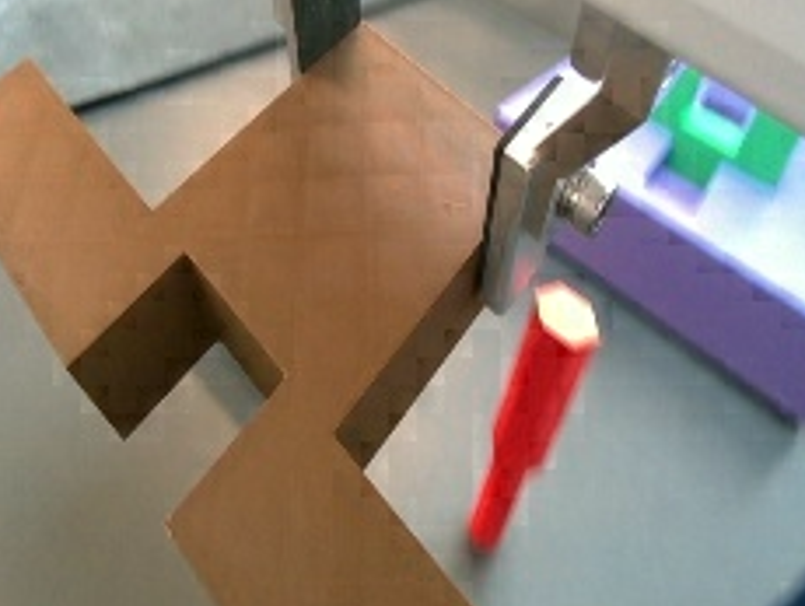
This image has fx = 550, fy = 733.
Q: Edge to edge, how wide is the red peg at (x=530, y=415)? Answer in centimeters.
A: 2.2 cm.
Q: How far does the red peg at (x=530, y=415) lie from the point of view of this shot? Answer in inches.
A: 7.7 in.
